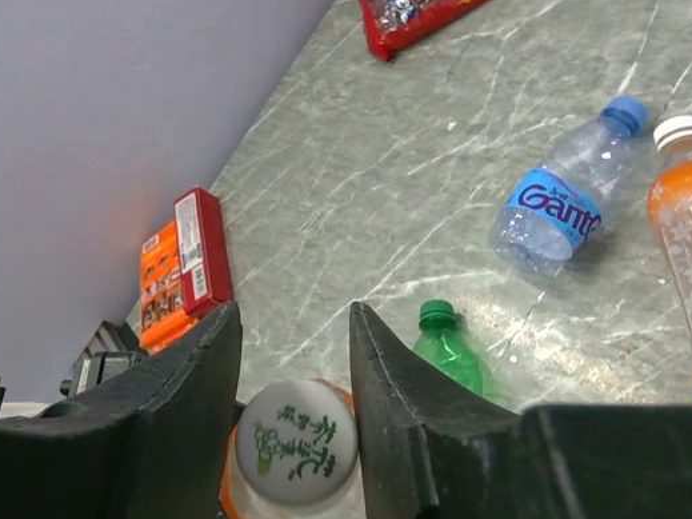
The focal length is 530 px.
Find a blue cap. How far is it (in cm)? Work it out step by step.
Location: (626, 107)
Edges: (611, 102), (646, 123)
Apparent size = √((646 - 611)² + (123 - 102)²) = 41 px
Physical size ≈ 3.2 cm
Distance = focal length · physical size / apparent size = 530 · 3.2 / 41 = 41.4 cm
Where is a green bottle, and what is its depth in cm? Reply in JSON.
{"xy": [439, 346], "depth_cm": 42.8}
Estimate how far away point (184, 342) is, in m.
0.11
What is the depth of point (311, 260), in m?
0.60
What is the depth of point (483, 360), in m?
0.44
